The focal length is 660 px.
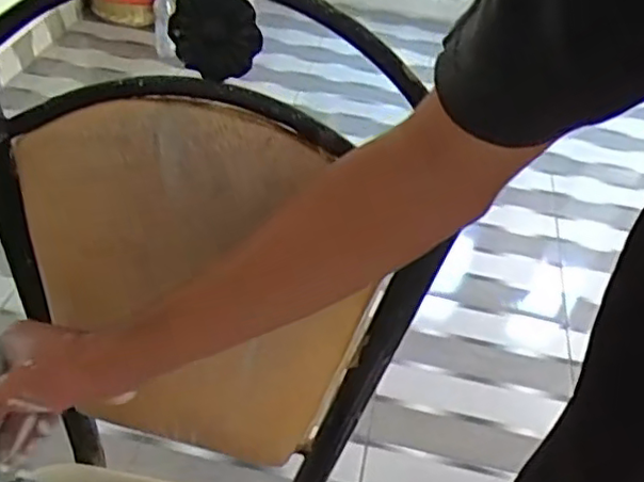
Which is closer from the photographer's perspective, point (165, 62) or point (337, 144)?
point (337, 144)

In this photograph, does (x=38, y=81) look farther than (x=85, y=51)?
No

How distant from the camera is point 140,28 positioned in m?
2.530

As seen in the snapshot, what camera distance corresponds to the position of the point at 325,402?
61.3 cm

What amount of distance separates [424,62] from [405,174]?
2.479 metres

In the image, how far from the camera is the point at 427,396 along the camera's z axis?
140.9 centimetres

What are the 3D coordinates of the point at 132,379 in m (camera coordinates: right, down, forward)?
(-0.132, 0.096, 0.459)

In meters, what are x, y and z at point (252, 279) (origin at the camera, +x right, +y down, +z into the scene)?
(-0.044, 0.024, 0.417)

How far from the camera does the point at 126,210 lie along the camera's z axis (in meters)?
0.491

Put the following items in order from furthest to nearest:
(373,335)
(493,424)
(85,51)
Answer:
(85,51) > (493,424) > (373,335)

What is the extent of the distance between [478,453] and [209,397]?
0.888 m

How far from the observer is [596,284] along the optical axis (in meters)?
1.722

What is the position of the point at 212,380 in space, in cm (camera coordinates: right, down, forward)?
(-9.5, 12.0, 57.4)

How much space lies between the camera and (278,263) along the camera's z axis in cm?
41.0

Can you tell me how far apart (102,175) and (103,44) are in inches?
86.33

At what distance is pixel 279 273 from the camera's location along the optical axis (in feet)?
1.360

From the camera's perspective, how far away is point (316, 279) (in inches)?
16.58

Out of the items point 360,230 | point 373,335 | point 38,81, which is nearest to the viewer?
point 360,230

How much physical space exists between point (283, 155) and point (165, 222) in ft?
0.343

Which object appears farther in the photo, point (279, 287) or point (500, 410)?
point (500, 410)

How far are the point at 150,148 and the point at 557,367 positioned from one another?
4.155 feet

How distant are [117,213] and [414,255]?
22.3cm

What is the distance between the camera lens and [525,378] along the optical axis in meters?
1.481
